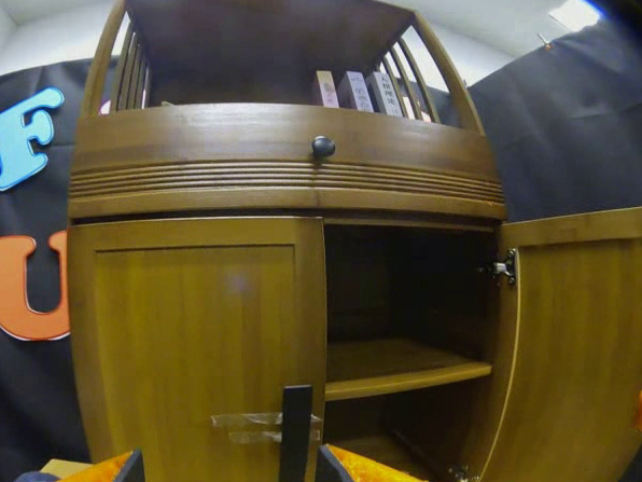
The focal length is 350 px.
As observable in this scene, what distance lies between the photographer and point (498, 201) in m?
0.43

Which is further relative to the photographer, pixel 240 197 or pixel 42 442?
pixel 42 442

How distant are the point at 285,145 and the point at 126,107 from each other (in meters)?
0.33

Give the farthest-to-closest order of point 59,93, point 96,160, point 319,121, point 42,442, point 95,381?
1. point 59,93
2. point 42,442
3. point 319,121
4. point 96,160
5. point 95,381

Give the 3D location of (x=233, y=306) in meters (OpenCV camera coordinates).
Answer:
(-0.084, 0.071, 0.318)

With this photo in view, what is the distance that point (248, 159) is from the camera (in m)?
0.35

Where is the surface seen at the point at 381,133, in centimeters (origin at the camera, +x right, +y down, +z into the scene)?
(8.0, -15.0, 40.3)

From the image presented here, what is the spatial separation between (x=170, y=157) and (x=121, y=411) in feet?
1.01

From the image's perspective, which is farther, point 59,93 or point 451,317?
point 59,93

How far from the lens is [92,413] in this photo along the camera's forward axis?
254 millimetres

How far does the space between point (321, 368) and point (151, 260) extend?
8.39 inches

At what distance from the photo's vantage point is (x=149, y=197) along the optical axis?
308 mm

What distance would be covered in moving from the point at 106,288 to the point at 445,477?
61.2 centimetres

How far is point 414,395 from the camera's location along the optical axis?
24.00 inches

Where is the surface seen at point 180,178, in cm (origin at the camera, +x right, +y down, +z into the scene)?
(-13.6, -7.6, 32.3)

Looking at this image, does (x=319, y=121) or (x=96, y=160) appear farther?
(x=319, y=121)

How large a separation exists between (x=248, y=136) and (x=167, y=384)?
0.31 metres

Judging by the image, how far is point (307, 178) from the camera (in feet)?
1.18

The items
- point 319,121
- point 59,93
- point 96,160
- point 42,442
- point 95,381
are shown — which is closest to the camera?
point 95,381

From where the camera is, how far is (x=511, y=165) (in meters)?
1.04

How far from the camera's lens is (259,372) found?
317mm

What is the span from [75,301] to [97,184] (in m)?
0.14

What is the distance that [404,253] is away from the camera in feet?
2.28
